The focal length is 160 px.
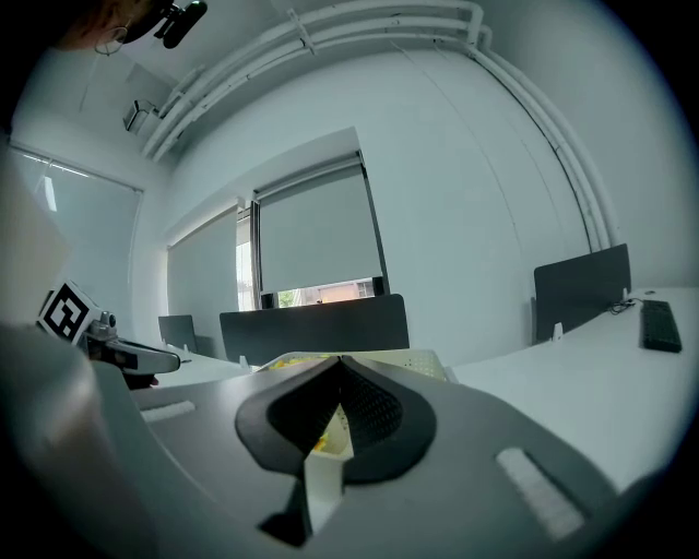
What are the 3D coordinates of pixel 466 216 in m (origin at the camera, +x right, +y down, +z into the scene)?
(0.417, -0.210, 0.487)

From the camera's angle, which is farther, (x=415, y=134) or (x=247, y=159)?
(x=247, y=159)

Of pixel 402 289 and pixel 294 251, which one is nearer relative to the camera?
pixel 402 289

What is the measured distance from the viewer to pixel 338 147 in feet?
2.369

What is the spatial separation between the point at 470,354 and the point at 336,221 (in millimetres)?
804

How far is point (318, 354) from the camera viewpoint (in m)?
0.366

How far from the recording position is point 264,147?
74.3 cm

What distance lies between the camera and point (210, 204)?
0.903 m

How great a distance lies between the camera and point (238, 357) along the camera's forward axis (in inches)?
23.86

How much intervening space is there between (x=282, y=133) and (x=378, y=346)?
1.141 metres

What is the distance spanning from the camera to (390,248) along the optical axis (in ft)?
1.775

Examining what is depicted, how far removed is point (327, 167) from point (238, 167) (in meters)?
0.551

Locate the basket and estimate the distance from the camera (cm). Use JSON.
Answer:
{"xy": [422, 361], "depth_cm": 29.2}

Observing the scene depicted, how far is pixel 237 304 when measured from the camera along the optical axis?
34.38 inches

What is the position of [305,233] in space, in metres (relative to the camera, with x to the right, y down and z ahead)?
(-0.226, -0.232, 0.847)

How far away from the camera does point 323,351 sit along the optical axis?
0.494 m

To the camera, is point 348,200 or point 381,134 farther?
point 348,200

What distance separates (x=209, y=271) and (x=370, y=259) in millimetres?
1111
